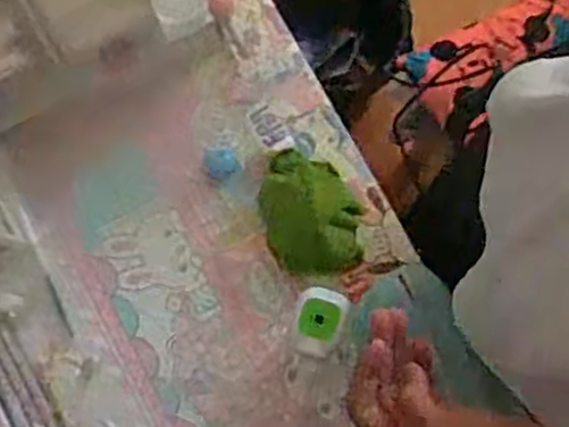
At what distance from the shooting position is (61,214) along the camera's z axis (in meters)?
0.872

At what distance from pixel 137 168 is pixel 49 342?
211 mm

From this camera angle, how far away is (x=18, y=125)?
2.804 feet

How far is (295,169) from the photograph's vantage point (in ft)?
2.761

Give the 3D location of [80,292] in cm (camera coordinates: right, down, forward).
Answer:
(-21.5, 8.3, 86.8)

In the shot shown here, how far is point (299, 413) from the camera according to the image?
84.0cm

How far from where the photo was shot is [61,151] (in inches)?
34.25

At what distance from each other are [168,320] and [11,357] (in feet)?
0.576

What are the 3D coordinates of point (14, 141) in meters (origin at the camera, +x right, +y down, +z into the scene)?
(-0.280, -0.075, 0.856)

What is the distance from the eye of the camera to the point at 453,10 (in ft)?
6.919

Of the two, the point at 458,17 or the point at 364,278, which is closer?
the point at 364,278

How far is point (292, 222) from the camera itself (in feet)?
2.781

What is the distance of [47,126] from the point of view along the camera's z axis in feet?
2.839

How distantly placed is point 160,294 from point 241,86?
244mm

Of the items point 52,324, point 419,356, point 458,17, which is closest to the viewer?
point 419,356

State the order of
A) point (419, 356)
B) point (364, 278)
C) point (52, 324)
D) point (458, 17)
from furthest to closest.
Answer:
point (458, 17) → point (364, 278) → point (52, 324) → point (419, 356)

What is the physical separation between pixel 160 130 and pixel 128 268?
153 mm

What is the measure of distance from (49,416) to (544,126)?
49.9 centimetres

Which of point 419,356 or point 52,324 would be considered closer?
point 419,356

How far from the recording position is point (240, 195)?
0.882 meters

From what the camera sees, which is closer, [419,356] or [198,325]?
[419,356]

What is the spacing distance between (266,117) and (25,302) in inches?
12.60

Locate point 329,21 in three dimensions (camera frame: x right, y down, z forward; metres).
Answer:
(0.079, -0.333, 1.411)
